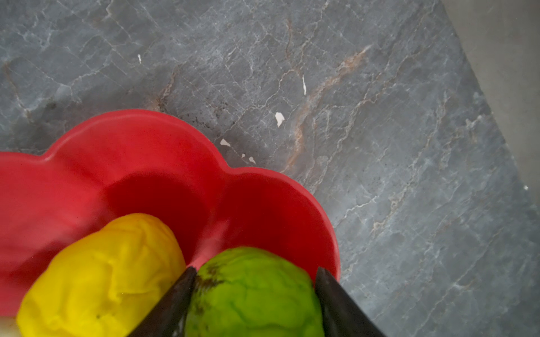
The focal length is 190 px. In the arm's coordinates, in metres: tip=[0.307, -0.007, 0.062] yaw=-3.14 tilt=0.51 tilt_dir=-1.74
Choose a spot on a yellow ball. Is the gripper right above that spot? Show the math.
Yellow ball: at (102, 277)
Going straight down, the gripper lands at: (256, 275)
Gap right in the picture ~ -0.068 m
Gap up in the picture ~ 0.005 m
Picture right, in the arm's axes = (cos(yaw), sin(yaw)) = (cos(-3.14), sin(-3.14)) = (-1.000, -0.002)
Picture up, in the arm's axes = (-sin(yaw), cos(yaw)) = (0.002, -1.000)
Move = gap right * picture right + gap up * picture up = -0.068 * (-1.000, -0.002) + 0.005 * (0.002, -1.000) = (0.068, -0.005) m
Goal = tip + move = (0.307, -0.007) + (0.068, -0.005) = (0.375, -0.012) m
Distance to move = sqrt(0.068**2 + (-0.005)**2) = 0.068 m
Lined up (within 0.02 m)? 0.068 >= 0.02, so no
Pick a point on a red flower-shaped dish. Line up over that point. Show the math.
Red flower-shaped dish: at (131, 151)
Going straight down, the gripper lands at: (256, 275)
Gap right in the picture ~ -0.069 m
Gap up in the picture ~ 0.060 m
Picture right, in the arm's axes = (cos(yaw), sin(yaw)) = (cos(-3.14), sin(-3.14)) = (-1.000, -0.002)
Picture up, in the arm's axes = (-sin(yaw), cos(yaw)) = (0.002, -1.000)
Move = gap right * picture right + gap up * picture up = -0.069 * (-1.000, -0.002) + 0.060 * (0.002, -1.000) = (0.069, -0.060) m
Goal = tip + move = (0.307, -0.007) + (0.069, -0.060) = (0.376, -0.067) m
Distance to move = sqrt(0.069**2 + (-0.060)**2) = 0.091 m
Lined up before the move (within 0.02 m)? 0.091 >= 0.02, so no
